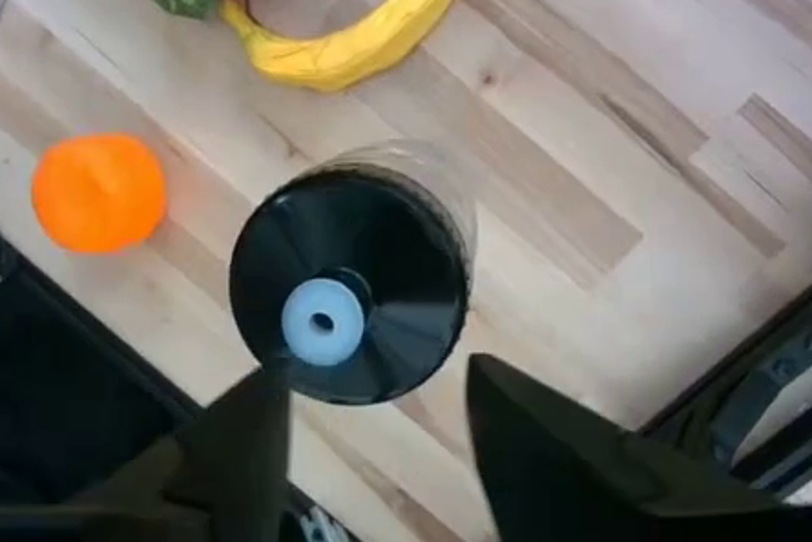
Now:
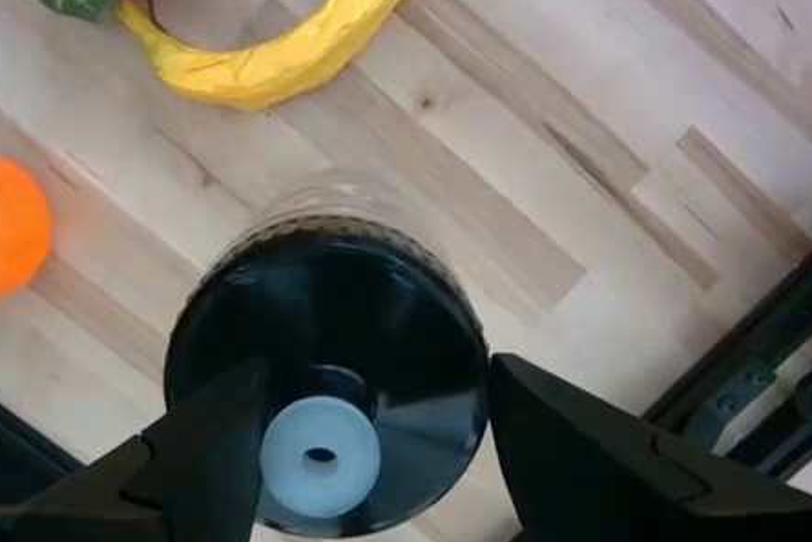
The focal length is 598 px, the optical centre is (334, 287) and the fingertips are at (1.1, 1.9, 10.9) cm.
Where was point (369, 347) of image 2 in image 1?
[371, 257]
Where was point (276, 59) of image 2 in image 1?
[349, 44]
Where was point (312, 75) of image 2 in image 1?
[381, 58]
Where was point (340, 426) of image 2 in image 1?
[338, 301]
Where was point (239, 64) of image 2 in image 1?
[318, 50]
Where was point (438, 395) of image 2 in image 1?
[422, 301]
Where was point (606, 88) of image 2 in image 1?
[664, 58]
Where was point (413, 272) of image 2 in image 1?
[406, 202]
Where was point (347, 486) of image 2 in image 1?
[339, 344]
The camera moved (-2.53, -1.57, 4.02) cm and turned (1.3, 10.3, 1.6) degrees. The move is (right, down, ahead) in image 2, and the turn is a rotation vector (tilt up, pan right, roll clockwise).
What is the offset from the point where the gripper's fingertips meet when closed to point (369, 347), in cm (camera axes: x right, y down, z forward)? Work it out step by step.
Same point in image 1: (371, 257)
Lens distortion: small
Without the rotation = (371, 257) rotated by (-1.3, -10.3, -1.6) degrees = (262, 271)
Disparity in x = 262 - 369 = -107 px
Pixels from centre = 262 - 334 = -72 px
Depth = (focal length * move right - pixels from centre * move ahead) / disparity = (598 * (-2.53) - (-72) * 4.02) / (-107) = (-1512.94 - (-289.44)) / (-107) = -1223.5 / (-107) = 11.4 cm
Right of the camera = (x - centre x) * depth / focal length = (369 - 334) * 11.4 / 598 = 0.7 cm
Down from the camera = (y - centre y) * depth / focal length = (347 - 287) * 11.4 / 598 = 1.1 cm
From the fingertips = (right, down, depth) - fingertips = (0.7, 1.1, 11.4) - (1.1, 1.9, 10.9) = (-0.4, -0.8, 0.5) cm
If I closed now, would that point be between the fingertips? maybe
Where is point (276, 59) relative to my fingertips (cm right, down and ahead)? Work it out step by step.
Same point in image 1: (349, 44)
Lens distortion: small
Without the rotation = (349, 44) rotated by (-1.3, -10.3, -1.6) degrees = (234, 58)
Disparity in x = 234 - 276 = -42 px
Pixels from centre = 234 - 334 = -100 px
Depth = (focal length * move right - pixels from centre * move ahead) / disparity = (598 * (-2.53) - (-100) * 4.02) / (-42) = (-1512.94 - (-402)) / (-42) = -1110.94 / (-42) = 26.5 cm
Right of the camera = (x - centre x) * depth / focal length = (276 - 334) * 26.5 / 598 = -2.6 cm
Down from the camera = (y - centre y) * depth / focal length = (59 - 287) * 26.5 / 598 = -10.1 cm
From the fingertips = (right, down, depth) - fingertips = (-2.6, -10.1, 26.5) - (1.1, 1.9, 10.9) = (-3.7, -12.0, 15.6) cm
If I closed now, would that point be between the fingertips? no
